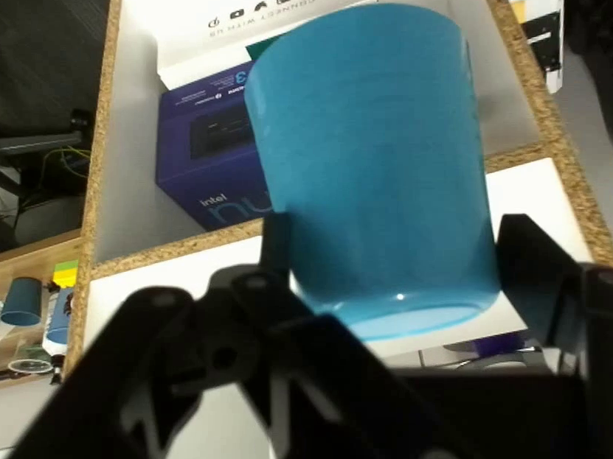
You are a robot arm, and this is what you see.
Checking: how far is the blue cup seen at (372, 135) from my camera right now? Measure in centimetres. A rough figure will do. It's about 15 cm away.
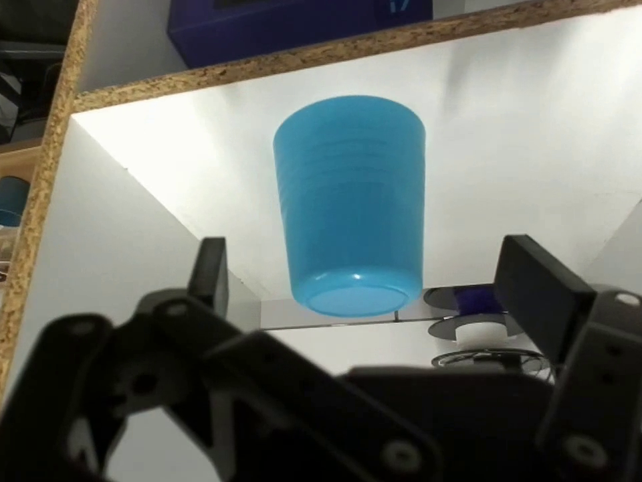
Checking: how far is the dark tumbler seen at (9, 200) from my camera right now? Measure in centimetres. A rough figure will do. It's about 88 cm away.
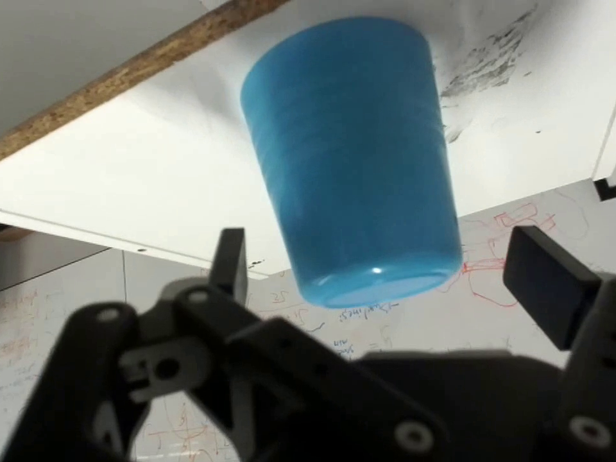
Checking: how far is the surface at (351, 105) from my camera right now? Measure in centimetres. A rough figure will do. It's about 15 cm away.
